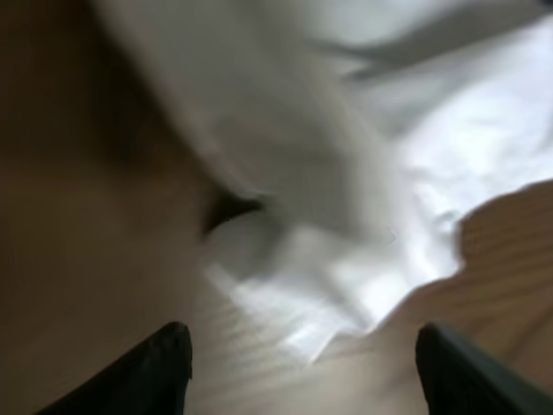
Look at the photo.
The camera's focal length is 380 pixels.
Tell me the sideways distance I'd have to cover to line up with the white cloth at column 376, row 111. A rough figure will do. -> Right 30 mm.
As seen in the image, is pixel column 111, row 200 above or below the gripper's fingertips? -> Above.
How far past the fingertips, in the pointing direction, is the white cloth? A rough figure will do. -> About 88 mm.
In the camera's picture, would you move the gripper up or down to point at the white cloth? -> Up.
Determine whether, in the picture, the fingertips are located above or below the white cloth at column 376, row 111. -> Below.
